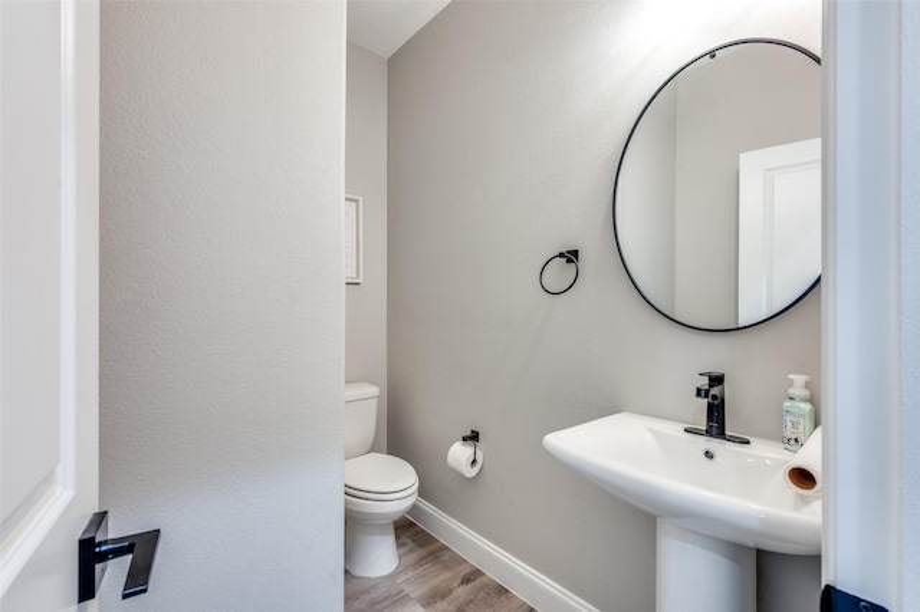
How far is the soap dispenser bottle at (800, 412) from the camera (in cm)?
97.3
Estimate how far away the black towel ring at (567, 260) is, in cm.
152.3
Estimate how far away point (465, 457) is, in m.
1.861
